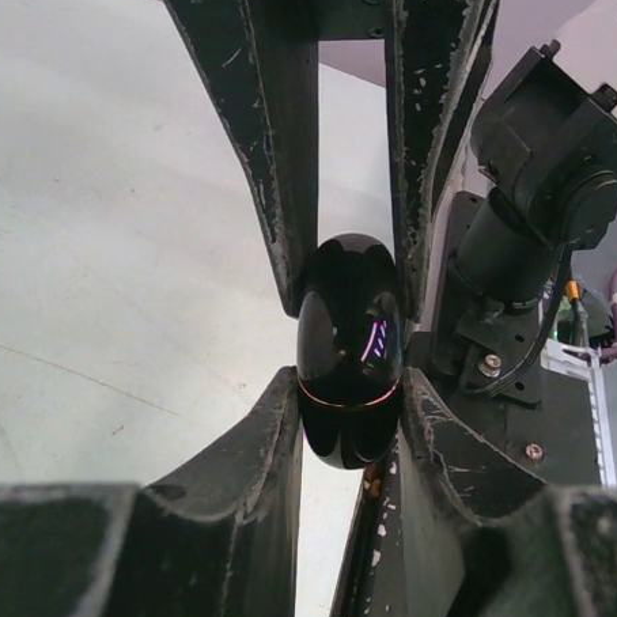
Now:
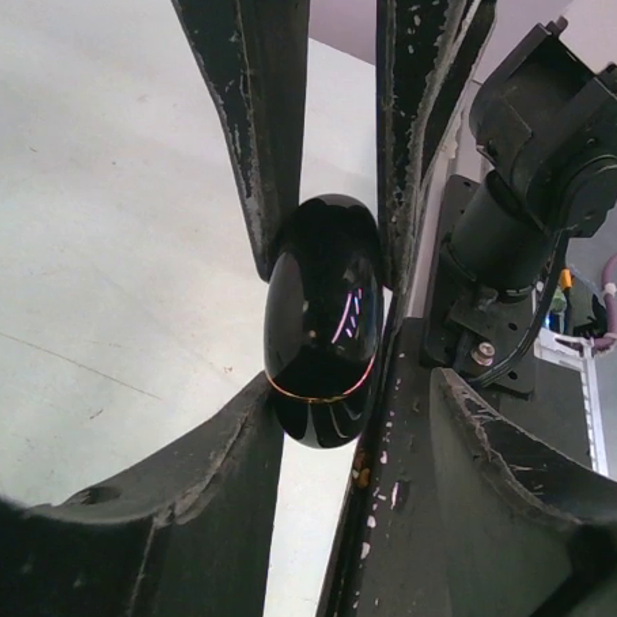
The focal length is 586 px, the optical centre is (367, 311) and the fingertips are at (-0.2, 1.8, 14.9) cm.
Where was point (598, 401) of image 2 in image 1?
[606, 410]
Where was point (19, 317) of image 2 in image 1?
[45, 339]
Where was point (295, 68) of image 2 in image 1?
[309, 120]
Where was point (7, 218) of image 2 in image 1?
[33, 246]
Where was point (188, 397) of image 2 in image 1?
[205, 412]
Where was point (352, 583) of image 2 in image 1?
[364, 590]
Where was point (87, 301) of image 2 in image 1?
[109, 322]
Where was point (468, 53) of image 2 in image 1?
[469, 96]
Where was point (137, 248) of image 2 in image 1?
[155, 271]
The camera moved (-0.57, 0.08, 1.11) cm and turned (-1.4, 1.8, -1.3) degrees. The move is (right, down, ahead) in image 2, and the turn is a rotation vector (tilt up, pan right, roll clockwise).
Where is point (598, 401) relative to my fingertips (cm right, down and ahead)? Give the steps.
Same point in image 1: (606, 410)
Lens distortion: small
Without the rotation = (606, 410) rotated by (1.4, -1.8, 1.3) degrees = (582, 399)
Disparity in x = 582 − 598 = -16 px
Pixels from centre = 582 − 367 = 215 px
Depth = (focal length × move right − pixels from centre × move ahead) ÷ disparity = (586 × (-0.57) − 215 × 1.11) ÷ (-16) = (-334.02 − 238.65) ÷ (-16) = -572.67 ÷ (-16) = 35.8 cm
Right of the camera = (x − centre x) × depth ÷ focal length = (598 − 367) × 35.8 ÷ 586 = 14.1 cm
Down from the camera = (y − centre y) × depth ÷ focal length = (401 − 311) × 35.8 ÷ 586 = 5.5 cm
From the fingertips = (right, down, depth) − fingertips = (14.1, 5.5, 35.8) − (-0.2, 1.8, 14.9) = (14.3, 3.7, 20.9) cm
Between the fingers? no
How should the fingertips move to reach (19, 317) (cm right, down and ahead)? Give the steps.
Same point in image 1: (45, 339)
Lens distortion: small
Without the rotation = (45, 339) rotated by (1.4, -1.8, 1.3) degrees = (20, 317)
Disparity in x = 20 − 19 = 1 px, too small to triangulate
Depth by eye ≈ 26.8 cm
Right of the camera = (x − centre x) × depth ÷ focal length = (19 − 367) × 26.8 ÷ 586 = -15.9 cm
Down from the camera = (y − centre y) × depth ÷ focal length = (317 − 311) × 26.8 ÷ 586 = 0.3 cm
From the fingertips = (right, down, depth) − fingertips = (-15.9, 0.3, 26.8) − (-0.2, 1.8, 14.9) = (-15.7, -1.5, 11.9) cm
Between the fingers? no
